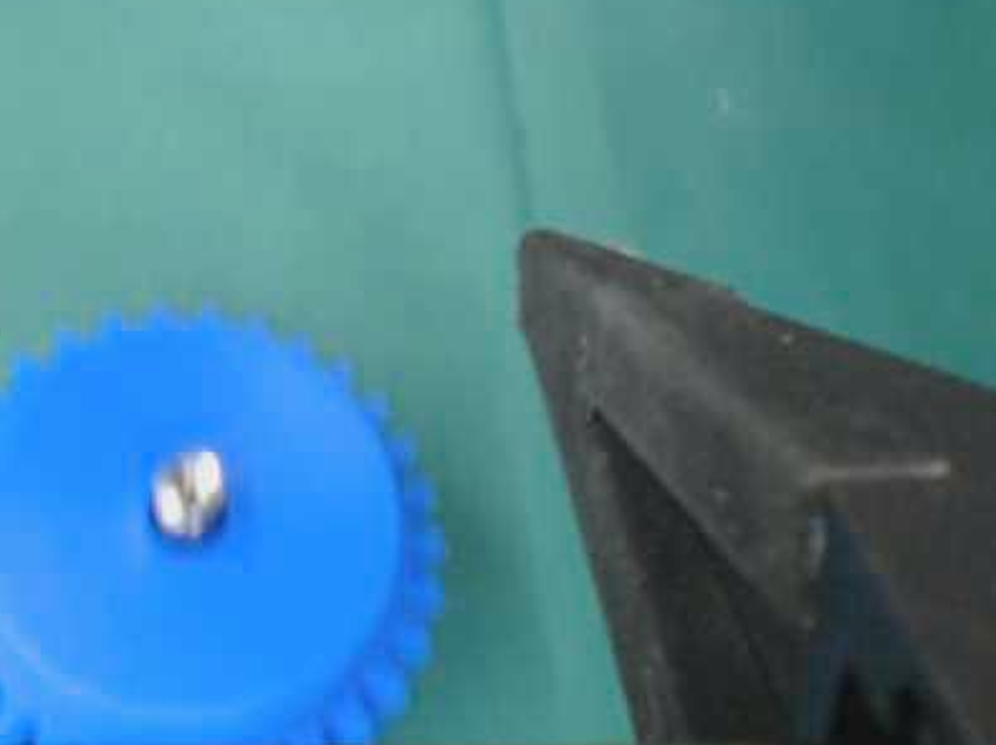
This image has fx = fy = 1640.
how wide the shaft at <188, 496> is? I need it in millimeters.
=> 12mm
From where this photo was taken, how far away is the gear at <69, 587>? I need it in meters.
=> 0.255m
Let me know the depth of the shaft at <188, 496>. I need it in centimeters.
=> 26.1cm
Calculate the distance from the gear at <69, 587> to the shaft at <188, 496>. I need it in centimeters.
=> 2.3cm
